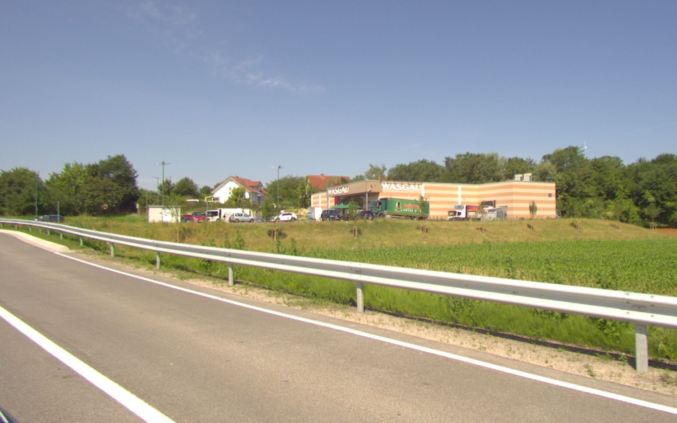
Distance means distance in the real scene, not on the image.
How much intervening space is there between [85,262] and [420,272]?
20.4 m

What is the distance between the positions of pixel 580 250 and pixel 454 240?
16984 millimetres

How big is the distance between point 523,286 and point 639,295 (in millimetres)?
5740

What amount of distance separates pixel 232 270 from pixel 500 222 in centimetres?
6340

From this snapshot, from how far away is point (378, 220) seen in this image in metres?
64.9

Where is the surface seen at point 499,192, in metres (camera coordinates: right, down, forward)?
(28.58, -3.31, 77.85)

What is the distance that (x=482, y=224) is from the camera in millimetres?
66521

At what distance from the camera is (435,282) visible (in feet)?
77.2

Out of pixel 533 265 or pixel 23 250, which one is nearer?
pixel 23 250

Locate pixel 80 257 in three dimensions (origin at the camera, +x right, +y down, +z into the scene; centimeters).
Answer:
(-891, 153, 1605)

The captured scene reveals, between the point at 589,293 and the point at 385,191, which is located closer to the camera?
the point at 589,293

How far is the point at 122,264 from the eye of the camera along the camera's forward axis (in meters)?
14.0

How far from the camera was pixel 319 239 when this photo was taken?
52.9m

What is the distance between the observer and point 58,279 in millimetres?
10261

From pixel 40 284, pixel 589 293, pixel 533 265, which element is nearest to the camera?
pixel 40 284

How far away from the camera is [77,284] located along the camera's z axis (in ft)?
31.4

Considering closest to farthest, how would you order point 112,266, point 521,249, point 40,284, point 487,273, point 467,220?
point 40,284
point 112,266
point 487,273
point 521,249
point 467,220

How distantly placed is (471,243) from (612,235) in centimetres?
3024

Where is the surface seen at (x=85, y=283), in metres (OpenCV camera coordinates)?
(-5.31, 1.48, 9.78)

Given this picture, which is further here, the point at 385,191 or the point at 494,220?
the point at 385,191

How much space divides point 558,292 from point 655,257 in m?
20.6

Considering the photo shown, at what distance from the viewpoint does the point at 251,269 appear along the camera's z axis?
10850 mm

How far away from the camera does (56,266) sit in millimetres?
12922
